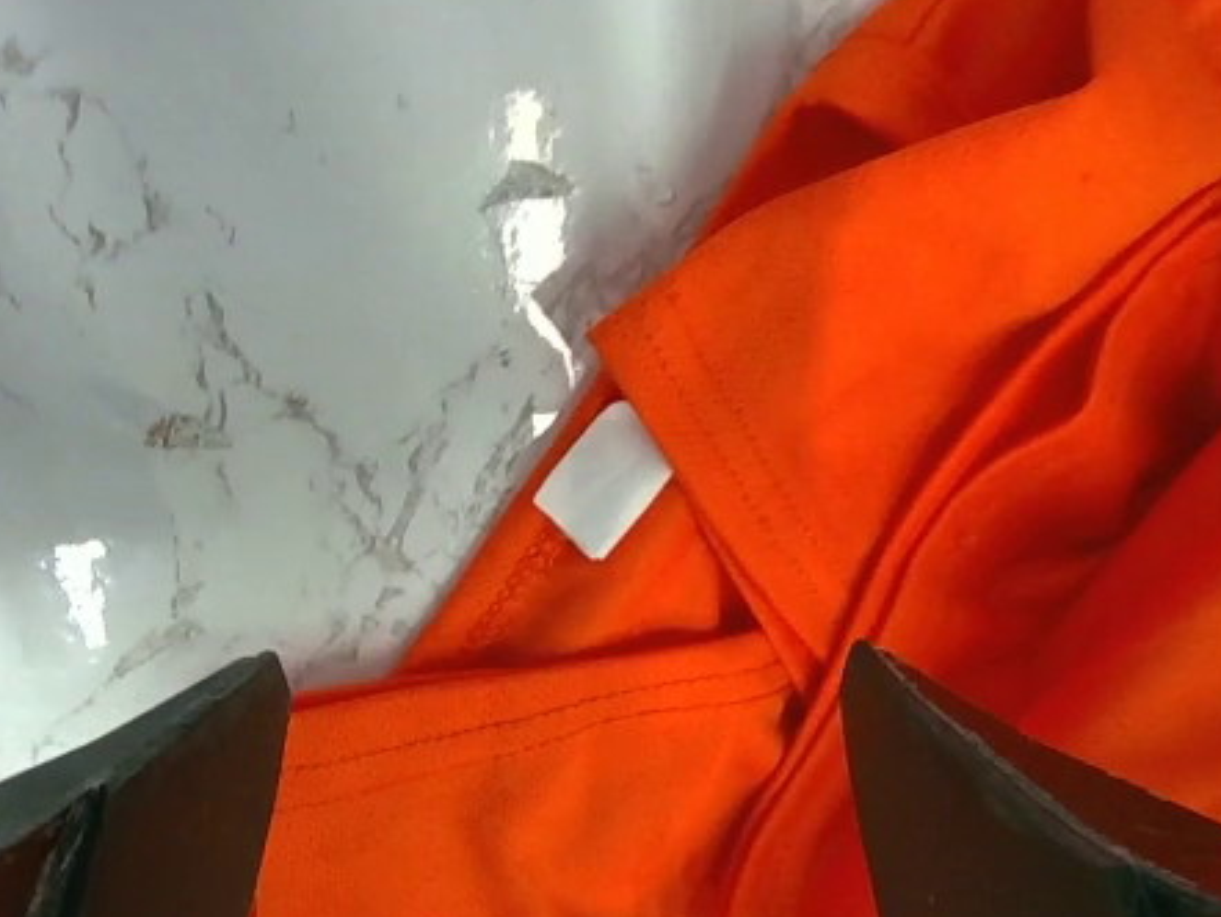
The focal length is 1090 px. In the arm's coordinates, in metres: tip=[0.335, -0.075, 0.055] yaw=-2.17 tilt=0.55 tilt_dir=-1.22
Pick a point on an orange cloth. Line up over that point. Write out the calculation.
Orange cloth: at (1034, 371)
Spot straight below the gripper: (473, 545)
Error right in the picture ≈ 0.103 m
Error up in the picture ≈ 0.024 m
Picture right, in the arm's axes = (cos(yaw), sin(yaw)) = (cos(-2.17), sin(-2.17)) = (-0.564, -0.826)
Picture up, in the arm's axes = (-sin(yaw), cos(yaw)) = (0.826, -0.564)
Move = error right · picture right + error up · picture up = 0.103 · (-0.564, -0.826) + 0.024 · (0.826, -0.564) = (-0.038, -0.099) m
New position = tip + move = (0.335, -0.075) + (-0.038, -0.099) = (0.297, -0.174) m
Distance to move = √((-0.038)² + (-0.099)²) = 0.106 m
Lined up to begin with (within 0.02 m)? 0.106 ≥ 0.02, so no
